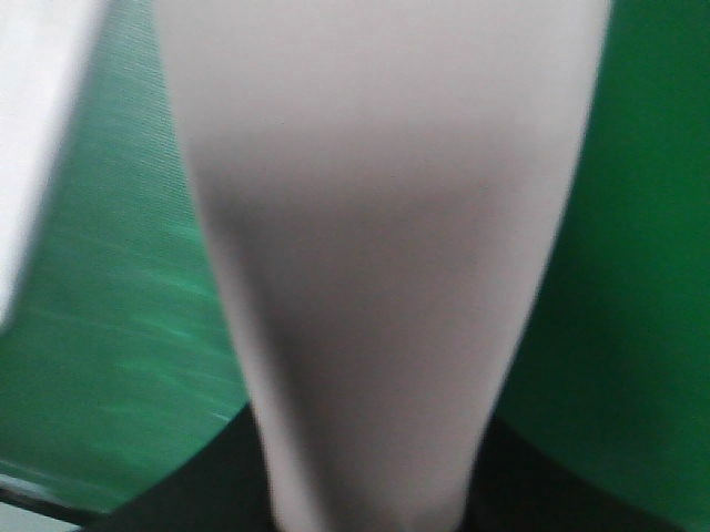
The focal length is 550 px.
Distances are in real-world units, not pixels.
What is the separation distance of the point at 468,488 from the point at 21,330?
205mm

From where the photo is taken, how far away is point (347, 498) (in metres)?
0.094

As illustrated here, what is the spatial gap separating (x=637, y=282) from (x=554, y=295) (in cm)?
3.3

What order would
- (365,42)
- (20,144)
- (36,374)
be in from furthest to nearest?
1. (36,374)
2. (20,144)
3. (365,42)

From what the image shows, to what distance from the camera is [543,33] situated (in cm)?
7.5

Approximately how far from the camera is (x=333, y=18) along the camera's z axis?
0.205 ft

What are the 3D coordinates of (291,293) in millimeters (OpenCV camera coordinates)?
(-9, 6, 77)

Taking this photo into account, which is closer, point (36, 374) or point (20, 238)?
point (20, 238)

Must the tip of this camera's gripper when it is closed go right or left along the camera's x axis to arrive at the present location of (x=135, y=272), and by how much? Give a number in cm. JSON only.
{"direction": "left", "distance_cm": 8.4}

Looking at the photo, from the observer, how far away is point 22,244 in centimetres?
19.9

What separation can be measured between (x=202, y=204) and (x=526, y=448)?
0.499 feet

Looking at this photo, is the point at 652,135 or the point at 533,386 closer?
the point at 652,135

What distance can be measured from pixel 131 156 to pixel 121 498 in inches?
5.52

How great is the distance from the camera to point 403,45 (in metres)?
0.063

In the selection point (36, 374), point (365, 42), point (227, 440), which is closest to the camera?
point (365, 42)

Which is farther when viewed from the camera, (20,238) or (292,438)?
(20,238)

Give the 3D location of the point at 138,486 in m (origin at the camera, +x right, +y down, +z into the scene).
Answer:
(-0.092, 0.100, 0.232)

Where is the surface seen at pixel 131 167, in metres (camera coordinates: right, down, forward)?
(-0.081, -0.029, 0.199)

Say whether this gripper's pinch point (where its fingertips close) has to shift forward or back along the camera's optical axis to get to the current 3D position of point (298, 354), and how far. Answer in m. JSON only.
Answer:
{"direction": "back", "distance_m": 0.041}

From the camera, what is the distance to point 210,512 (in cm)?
6.2

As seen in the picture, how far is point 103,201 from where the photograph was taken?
202 mm

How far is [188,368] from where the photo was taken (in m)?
0.221

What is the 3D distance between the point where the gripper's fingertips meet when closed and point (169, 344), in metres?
0.123

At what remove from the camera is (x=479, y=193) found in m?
0.077

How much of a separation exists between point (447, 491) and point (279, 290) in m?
0.034

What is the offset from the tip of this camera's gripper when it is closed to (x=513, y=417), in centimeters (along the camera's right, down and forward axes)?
(6.6, 4.2, 11.4)

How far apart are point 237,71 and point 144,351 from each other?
0.557 ft
